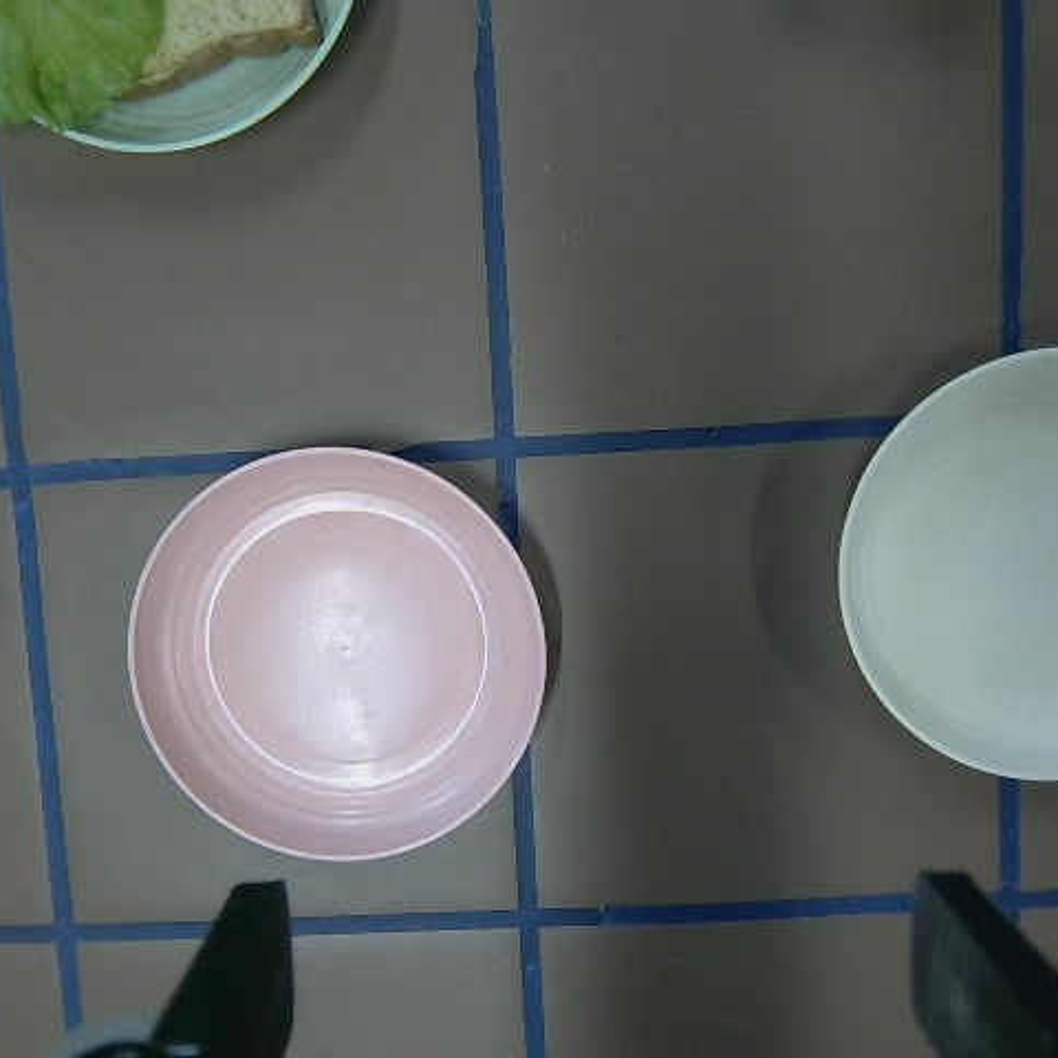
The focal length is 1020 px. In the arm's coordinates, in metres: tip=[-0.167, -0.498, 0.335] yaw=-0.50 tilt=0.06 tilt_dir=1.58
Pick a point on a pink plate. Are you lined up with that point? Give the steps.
Pink plate: pixel (336, 633)
Going straight down, the gripper lands at: (566, 605)
Offset right in the picture ~ -0.115 m
Offset up in the picture ~ -0.013 m
Picture right, in the arm's axes = (cos(yaw), sin(yaw)) = (cos(-0.50), sin(-0.50)) = (0.878, -0.479)
Picture up, in the arm's axes = (-sin(yaw), cos(yaw)) = (0.479, 0.878)
Move = offset right * picture right + offset up * picture up = -0.115 * (0.878, -0.479) + (-0.013) * (0.479, 0.878) = (-0.107, 0.044) m
Goal = tip + move = (-0.167, -0.498) + (-0.107, 0.044) = (-0.274, -0.454) m
Length of the move = sqrt((-0.107)**2 + 0.044**2) = 0.116 m
Lined up (within 0.02 m)? 0.116 >= 0.02, so no
